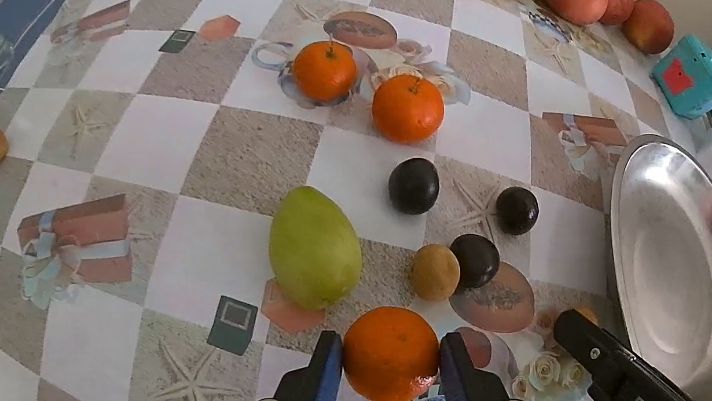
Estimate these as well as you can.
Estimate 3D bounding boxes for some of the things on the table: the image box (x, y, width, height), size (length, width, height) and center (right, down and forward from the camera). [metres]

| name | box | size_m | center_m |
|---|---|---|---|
| small brown fruit | [410, 244, 50, 57] | [0.025, 0.021, 0.021] | [0.036, 0.036, 0.166] |
| black plum | [388, 158, 51, 56] | [0.025, 0.022, 0.023] | [0.028, -0.005, 0.181] |
| black plum | [496, 187, 43, 48] | [0.023, 0.020, 0.020] | [0.089, 0.005, 0.187] |

